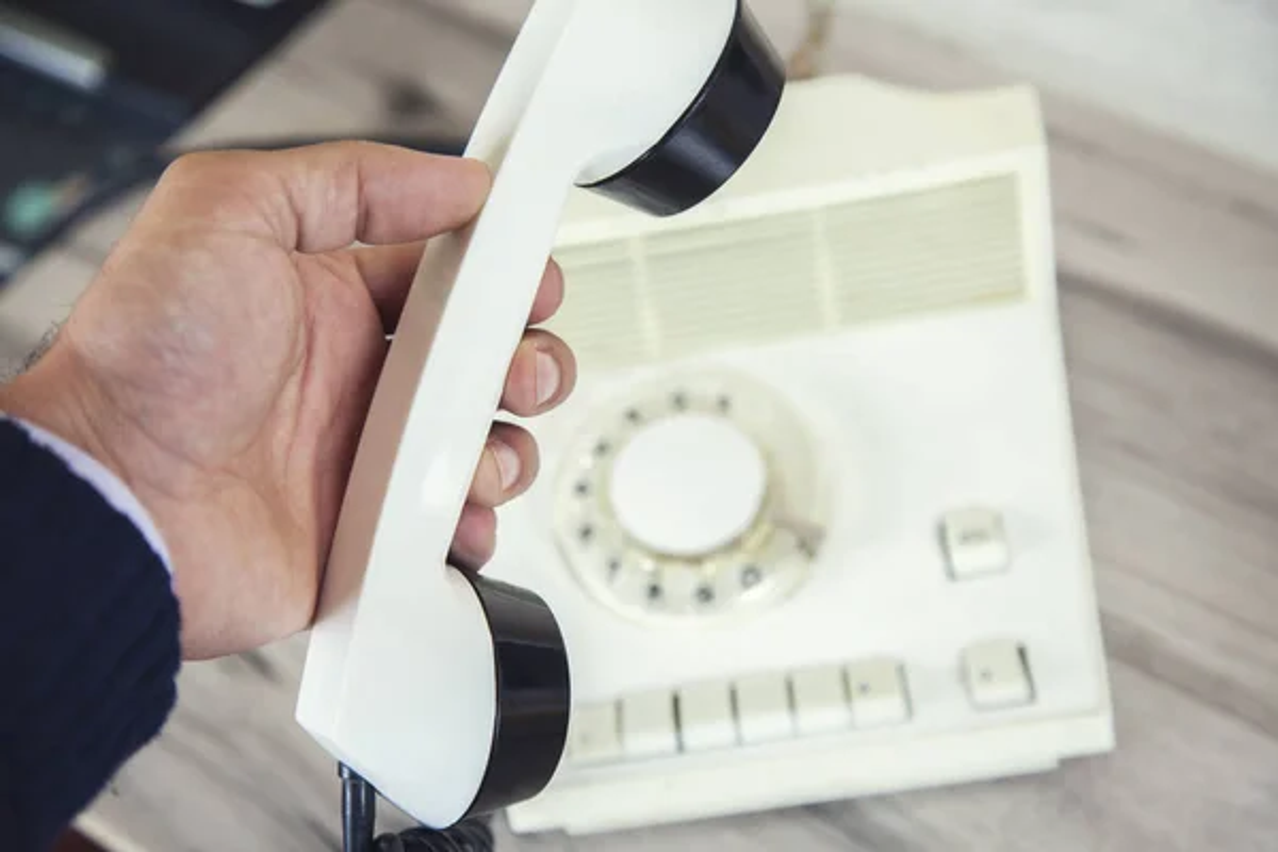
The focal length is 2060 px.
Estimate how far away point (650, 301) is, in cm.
63.2
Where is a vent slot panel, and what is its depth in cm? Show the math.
Position in the image: (793, 273)
Edges: (550, 324), (1019, 235)
Span in the image = √((1019 − 550)² + (324 − 235)²) = 477 px
True span ≈ 14.5 cm
Depth = focal length × true span / span in the image = 2060 × 14.5 / 477 = 62.6 cm
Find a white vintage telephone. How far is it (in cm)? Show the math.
Position in the image: (816, 473)
Edges: (746, 806), (899, 90)
Span in the image = √((899 − 746)² + (806 − 90)²) = 732 px
True span ≈ 21.7 cm
Depth = focal length × true span / span in the image = 2060 × 21.7 / 732 = 61.1 cm
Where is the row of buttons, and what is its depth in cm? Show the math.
Position in the image: (782, 708)
Edges: (569, 738), (1025, 669)
Span in the image = √((1025 − 569)² + (738 − 669)²) = 461 px
True span ≈ 13.0 cm
Depth = focal length × true span / span in the image = 2060 × 13.0 / 461 = 58.1 cm
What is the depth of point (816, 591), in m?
0.600
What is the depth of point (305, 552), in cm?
59.3
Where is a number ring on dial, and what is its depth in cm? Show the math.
Position in the image: (689, 569)
Edges: (556, 537), (818, 478)
Span in the image = √((818 − 556)² + (537 − 478)²) = 269 px
True span ≈ 7.9 cm
Depth = focal length × true span / span in the image = 2060 × 7.9 / 269 = 60.5 cm
